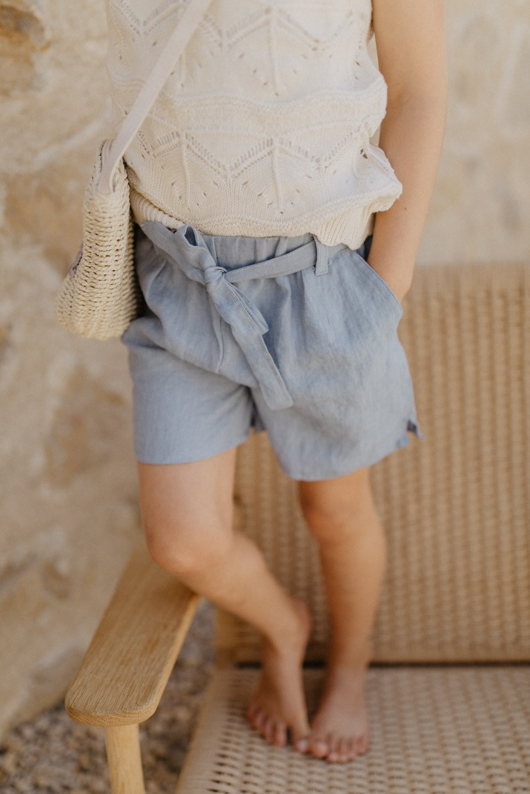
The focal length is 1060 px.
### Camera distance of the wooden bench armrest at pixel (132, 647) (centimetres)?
Approx. 99.5 cm.

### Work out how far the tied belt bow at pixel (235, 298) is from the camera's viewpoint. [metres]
Approx. 0.940 m.

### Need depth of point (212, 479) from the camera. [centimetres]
Approx. 102.4 cm.

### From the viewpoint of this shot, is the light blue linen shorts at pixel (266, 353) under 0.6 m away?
No.

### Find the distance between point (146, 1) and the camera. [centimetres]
Approx. 90.2 cm.

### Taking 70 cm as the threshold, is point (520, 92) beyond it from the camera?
Yes.

